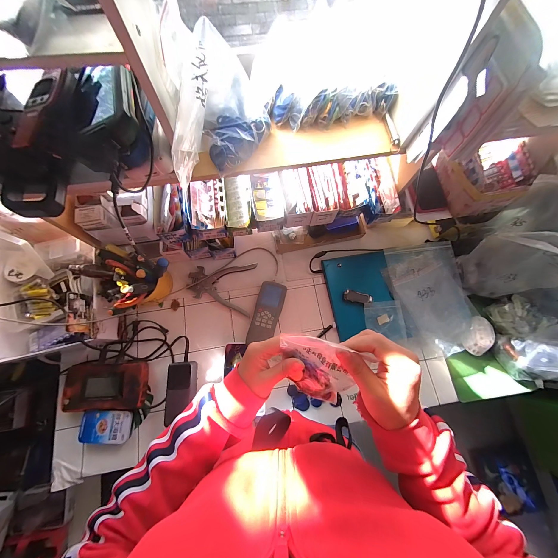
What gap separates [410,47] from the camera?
33.1 centimetres

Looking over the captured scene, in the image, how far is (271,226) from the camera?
1.763ft

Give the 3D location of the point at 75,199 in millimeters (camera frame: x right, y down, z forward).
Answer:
(-395, -154, 461)

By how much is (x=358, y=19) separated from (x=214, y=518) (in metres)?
0.60

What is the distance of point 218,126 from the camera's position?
0.36 m

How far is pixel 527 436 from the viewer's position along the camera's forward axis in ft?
3.62

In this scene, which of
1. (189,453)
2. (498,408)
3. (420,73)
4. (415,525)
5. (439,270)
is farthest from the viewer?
(498,408)

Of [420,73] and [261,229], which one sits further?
[261,229]

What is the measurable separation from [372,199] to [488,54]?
28.4cm

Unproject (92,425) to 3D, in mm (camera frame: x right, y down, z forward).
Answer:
(-399, 312, 507)

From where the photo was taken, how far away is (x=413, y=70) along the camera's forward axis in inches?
13.52

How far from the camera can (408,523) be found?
0.18 metres

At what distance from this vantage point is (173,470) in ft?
0.84

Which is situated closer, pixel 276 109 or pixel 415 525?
pixel 415 525

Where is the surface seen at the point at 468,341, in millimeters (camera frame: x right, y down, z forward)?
(458, 151, 573)

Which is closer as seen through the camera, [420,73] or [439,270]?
[420,73]

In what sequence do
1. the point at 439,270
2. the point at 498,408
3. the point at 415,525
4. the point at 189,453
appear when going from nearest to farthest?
the point at 415,525 → the point at 189,453 → the point at 439,270 → the point at 498,408

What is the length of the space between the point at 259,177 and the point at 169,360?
1.638 ft

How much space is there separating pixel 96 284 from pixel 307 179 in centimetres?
51.9

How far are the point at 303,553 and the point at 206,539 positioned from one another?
0.236 ft

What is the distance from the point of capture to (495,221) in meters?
0.57

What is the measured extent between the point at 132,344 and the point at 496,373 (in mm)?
893

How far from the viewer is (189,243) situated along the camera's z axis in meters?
0.60
